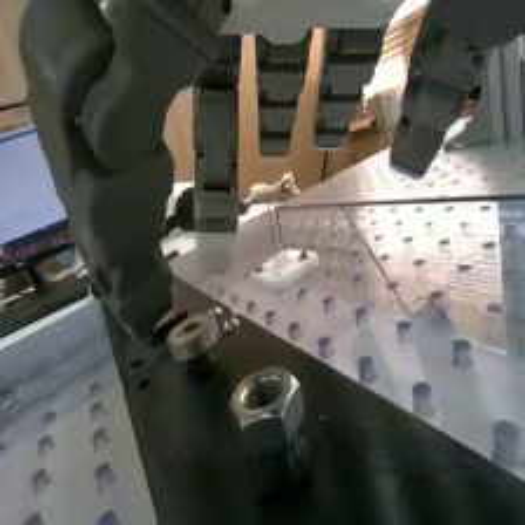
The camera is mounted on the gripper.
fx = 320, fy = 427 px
> How wide is the big shiny nut at (266,416) where the fingers would close on it?
approximately 1.7 centimetres
